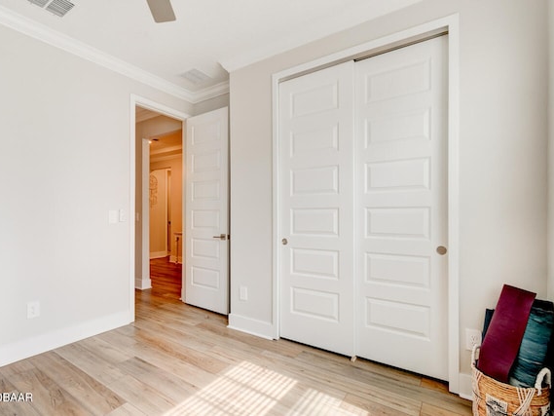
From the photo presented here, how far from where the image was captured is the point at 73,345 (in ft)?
7.94

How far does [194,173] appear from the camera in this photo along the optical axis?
137 inches

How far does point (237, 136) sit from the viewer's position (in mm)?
2906

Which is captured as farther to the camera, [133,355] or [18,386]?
[133,355]

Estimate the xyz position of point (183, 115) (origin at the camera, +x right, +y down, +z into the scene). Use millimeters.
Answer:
(-1186, -1167, 3555)

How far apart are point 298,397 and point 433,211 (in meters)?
1.51

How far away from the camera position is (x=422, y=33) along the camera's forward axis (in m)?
1.98

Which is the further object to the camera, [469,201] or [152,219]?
[152,219]

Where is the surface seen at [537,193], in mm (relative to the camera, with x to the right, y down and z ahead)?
(1468, -82, 1665)

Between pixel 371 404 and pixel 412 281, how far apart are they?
832 millimetres

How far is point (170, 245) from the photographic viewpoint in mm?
7341

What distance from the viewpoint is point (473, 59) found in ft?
6.01

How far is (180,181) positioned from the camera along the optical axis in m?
7.10

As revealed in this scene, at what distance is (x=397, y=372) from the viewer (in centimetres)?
208

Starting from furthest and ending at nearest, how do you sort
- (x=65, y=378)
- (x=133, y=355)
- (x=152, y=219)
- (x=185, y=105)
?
(x=152, y=219) > (x=185, y=105) > (x=133, y=355) > (x=65, y=378)

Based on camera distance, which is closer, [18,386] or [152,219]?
[18,386]

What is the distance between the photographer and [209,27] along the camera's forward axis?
7.78 ft

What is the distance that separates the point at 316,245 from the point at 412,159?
0.98 meters

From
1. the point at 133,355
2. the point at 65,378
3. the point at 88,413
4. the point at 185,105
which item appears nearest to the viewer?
the point at 88,413

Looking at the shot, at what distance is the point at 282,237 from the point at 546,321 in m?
1.76

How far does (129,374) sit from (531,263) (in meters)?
2.68

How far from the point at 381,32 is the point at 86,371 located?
10.8ft

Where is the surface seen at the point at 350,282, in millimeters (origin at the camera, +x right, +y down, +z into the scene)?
(572, 585, 2275)
